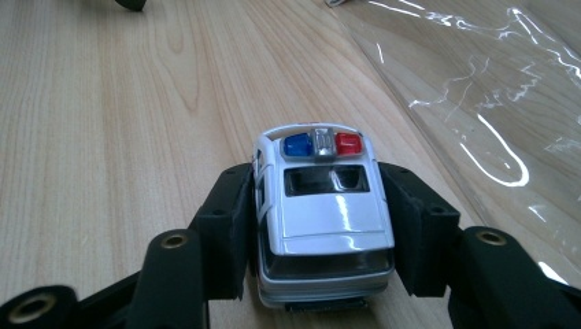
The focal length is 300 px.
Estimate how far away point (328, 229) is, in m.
0.073
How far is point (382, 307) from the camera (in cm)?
8.4
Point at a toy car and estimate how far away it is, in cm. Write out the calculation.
Pixel: (325, 236)
Endpoints: (258, 218), (389, 213)
Span in pixels = √((389 - 258)² + (218 - 213)²) = 131 px
Physical span ≈ 3.4 cm
Distance = focal length × physical span / span in pixels = 300 × 3.4 / 131 = 7.8 cm
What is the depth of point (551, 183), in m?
0.117
